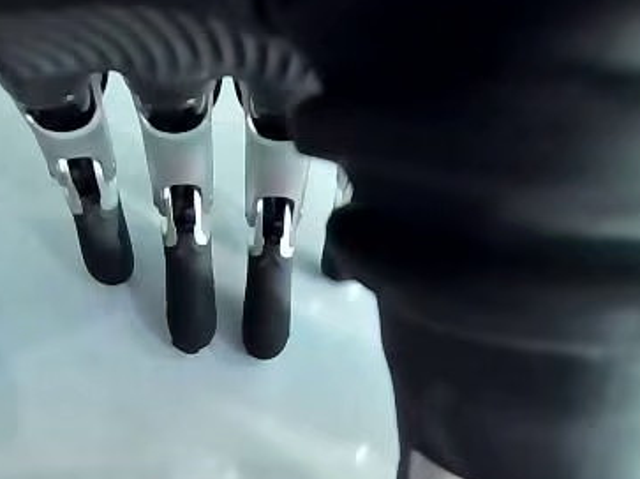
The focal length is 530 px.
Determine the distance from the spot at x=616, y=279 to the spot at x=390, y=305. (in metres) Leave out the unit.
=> 0.024
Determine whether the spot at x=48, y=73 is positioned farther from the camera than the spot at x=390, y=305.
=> yes
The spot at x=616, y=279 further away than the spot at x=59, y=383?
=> no
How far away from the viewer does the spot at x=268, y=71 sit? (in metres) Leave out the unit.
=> 0.086
